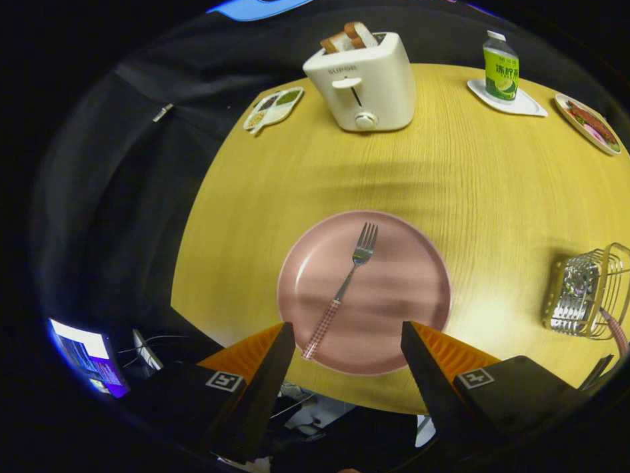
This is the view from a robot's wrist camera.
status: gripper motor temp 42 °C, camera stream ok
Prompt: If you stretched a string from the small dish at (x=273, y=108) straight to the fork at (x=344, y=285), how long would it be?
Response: 53.1 cm.

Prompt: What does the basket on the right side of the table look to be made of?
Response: It looks like metal wire.

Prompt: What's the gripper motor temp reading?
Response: The gripper motor temp is 42 °C.

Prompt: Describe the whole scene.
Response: A wide-angle view looks down on a light wood table with a pink plate and a fork in front of the gripper. A white toaster with bread, a divided dish, a green-labelled bottle on a white dish and a plate of food sit toward the back, with a wire basket on the right. The area around the table is mostly dark, with a lit screen at the lower left.

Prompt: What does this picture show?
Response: A robot gripper's view of a table set with tableware, a toaster, a drink and some food.

